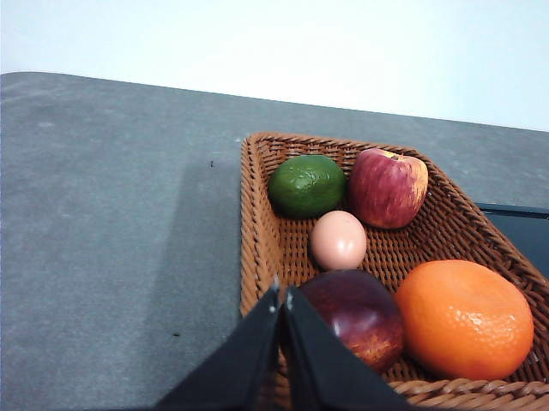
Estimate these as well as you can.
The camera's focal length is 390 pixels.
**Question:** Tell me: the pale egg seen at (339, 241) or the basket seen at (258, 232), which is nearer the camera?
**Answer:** The basket

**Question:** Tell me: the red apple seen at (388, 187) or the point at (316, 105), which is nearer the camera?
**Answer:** The red apple seen at (388, 187)

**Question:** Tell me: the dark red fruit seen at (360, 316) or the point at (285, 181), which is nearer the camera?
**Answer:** The dark red fruit seen at (360, 316)

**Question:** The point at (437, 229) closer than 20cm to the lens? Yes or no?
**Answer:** No

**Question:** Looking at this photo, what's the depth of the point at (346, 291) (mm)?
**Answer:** Roughly 206mm

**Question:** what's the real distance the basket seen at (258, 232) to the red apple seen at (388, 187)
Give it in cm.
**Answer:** Roughly 14.1cm

